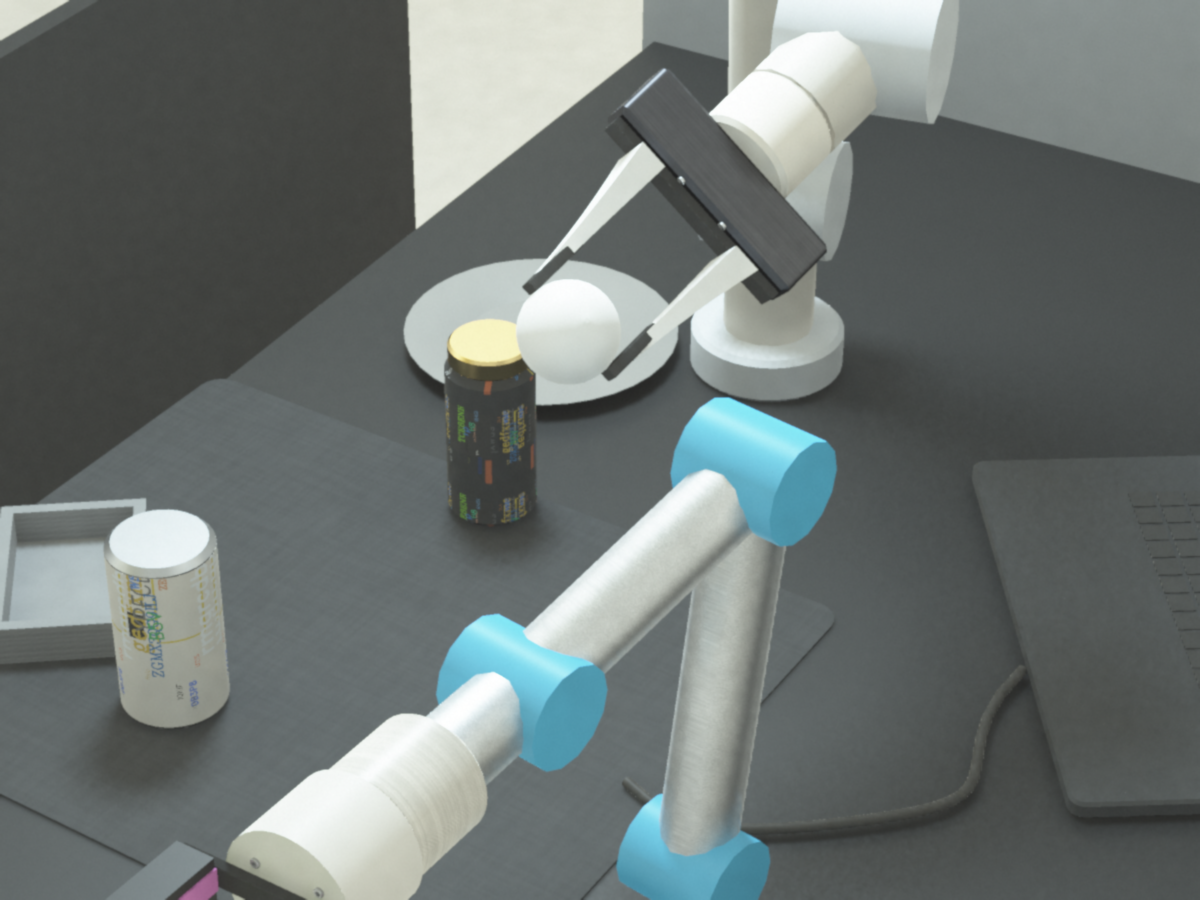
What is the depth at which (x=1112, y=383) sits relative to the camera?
6.518 ft

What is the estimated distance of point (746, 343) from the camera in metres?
1.96

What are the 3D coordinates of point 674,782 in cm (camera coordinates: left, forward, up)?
(-3.8, 139.2, -16.9)

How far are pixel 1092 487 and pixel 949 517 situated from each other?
0.10 meters

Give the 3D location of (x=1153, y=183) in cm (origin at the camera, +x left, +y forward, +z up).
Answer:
(-45.0, 223.3, 21.7)

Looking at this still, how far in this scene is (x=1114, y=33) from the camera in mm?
2205

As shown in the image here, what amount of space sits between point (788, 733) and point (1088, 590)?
0.780 feet

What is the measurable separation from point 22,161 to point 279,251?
403mm

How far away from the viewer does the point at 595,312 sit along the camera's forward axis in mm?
1462

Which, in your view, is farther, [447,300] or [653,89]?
[447,300]

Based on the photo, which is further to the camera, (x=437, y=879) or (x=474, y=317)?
(x=474, y=317)

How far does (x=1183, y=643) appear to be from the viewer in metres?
1.72

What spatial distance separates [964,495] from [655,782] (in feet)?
1.21

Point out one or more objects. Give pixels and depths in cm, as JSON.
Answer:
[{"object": "can", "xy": [167, 618], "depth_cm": 160.7}, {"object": "jar", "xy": [489, 425], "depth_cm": 178.0}]

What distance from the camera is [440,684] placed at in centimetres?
128.3

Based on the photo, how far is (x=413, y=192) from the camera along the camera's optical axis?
270.1 cm

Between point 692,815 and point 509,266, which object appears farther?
point 509,266

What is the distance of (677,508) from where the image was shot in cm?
129.7
